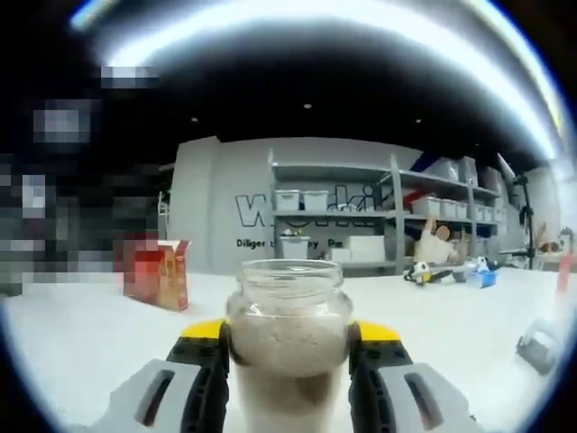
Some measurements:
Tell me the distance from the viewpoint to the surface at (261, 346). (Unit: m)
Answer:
Approximately 0.077 metres
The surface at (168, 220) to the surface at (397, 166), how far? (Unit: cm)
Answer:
Approximately 321.2 centimetres
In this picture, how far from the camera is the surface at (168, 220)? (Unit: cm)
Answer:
Approximately 244.6 centimetres
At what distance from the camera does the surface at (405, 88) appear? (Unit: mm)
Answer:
Approximately 1402 millimetres
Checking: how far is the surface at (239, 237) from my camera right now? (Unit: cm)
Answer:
Approximately 263.7 centimetres
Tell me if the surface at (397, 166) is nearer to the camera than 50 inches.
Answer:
No
